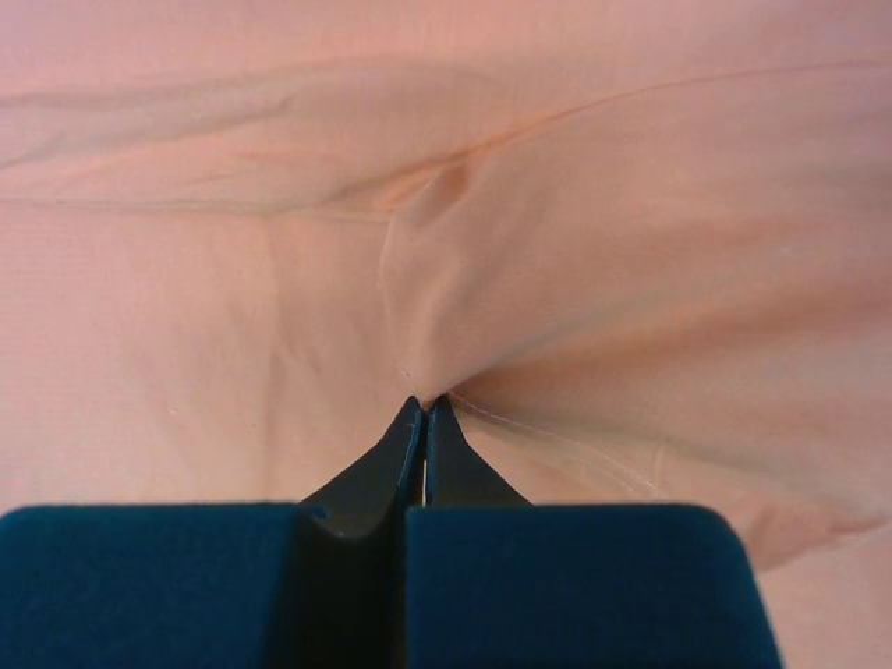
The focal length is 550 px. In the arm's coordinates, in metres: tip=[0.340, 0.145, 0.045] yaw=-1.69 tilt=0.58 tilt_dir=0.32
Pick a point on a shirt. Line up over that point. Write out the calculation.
Shirt: pixel (586, 266)
Where the gripper would land: (448, 377)
Offset right in the picture ≈ 0.038 m
Offset up in the picture ≈ 0.036 m
Picture right, in the arm's axes = (cos(yaw), sin(yaw)) = (cos(-1.69), sin(-1.69)) = (-0.119, -0.993)
Picture up, in the arm's axes = (-sin(yaw), cos(yaw)) = (0.993, -0.119)
Move = offset right × picture right + offset up × picture up = 0.038 × (-0.119, -0.993) + 0.036 × (0.993, -0.119) = (0.031, -0.042) m
New position = tip + move = (0.340, 0.145) + (0.031, -0.042) = (0.371, 0.103) m
Length of the move = √(0.031² + (-0.042)²) = 0.052 m
Lined up to begin with (within 0.02 m)? 0.052 ≥ 0.02, so no
